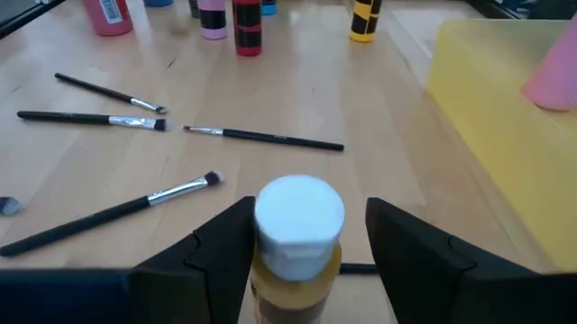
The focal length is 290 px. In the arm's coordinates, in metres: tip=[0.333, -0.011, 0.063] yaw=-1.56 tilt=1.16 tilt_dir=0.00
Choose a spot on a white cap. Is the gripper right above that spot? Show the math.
White cap: at (299, 208)
Where the gripper would land: (315, 209)
Gap right in the picture: about -0.007 m
Gap up in the picture: about -0.013 m
Picture right, in the arm's axes = (cos(yaw), sin(yaw)) = (cos(-1.56), sin(-1.56)) = (0.011, -1.000)
Picture up, in the arm's axes = (-sin(yaw), cos(yaw)) = (1.000, 0.011)
Move = gap right * picture right + gap up * picture up = -0.007 * (0.011, -1.000) + (-0.013) * (1.000, 0.011) = (-0.013, 0.007) m
New position = tip + move = (0.333, -0.011) + (-0.013, 0.007) = (0.320, -0.004) m
Length of the move = sqrt((-0.013)^2 + 0.007^2) = 0.015 m
Lined up (within 0.02 m)? 0.015 < 0.02, so yes
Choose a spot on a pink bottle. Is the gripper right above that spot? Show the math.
Pink bottle: at (109, 14)
Where the gripper would land: (315, 209)
Gap right in the picture: about -0.239 m
Gap up in the picture: about 0.327 m
Picture right, in the arm's axes = (cos(yaw), sin(yaw)) = (cos(-1.56), sin(-1.56)) = (0.011, -1.000)
Picture up, in the arm's axes = (-sin(yaw), cos(yaw)) = (1.000, 0.011)
Move = gap right * picture right + gap up * picture up = -0.239 * (0.011, -1.000) + 0.327 * (1.000, 0.011) = (0.324, 0.243) m
New position = tip + move = (0.333, -0.011) + (0.324, 0.243) = (0.657, 0.232) m
Length of the move = sqrt(0.324^2 + 0.243^2) = 0.405 m
Lined up (within 0.02 m)? 0.405 >= 0.02, so no
